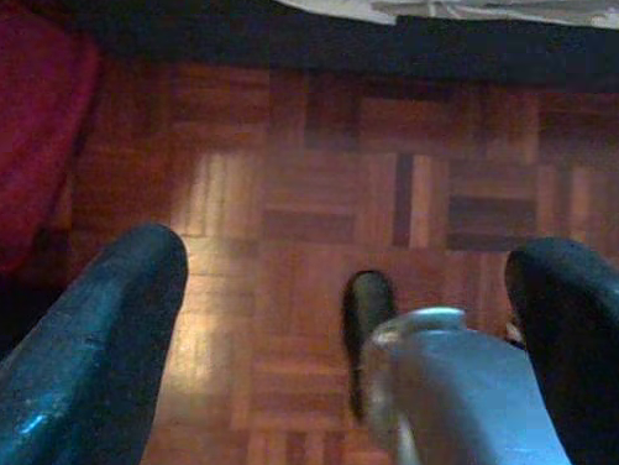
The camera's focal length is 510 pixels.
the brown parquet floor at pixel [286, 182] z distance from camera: 68cm.
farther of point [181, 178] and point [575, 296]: Point [181, 178].
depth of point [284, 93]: 67cm.
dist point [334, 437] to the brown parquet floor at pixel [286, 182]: 35cm.
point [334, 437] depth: 68cm.
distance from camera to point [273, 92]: 67cm.
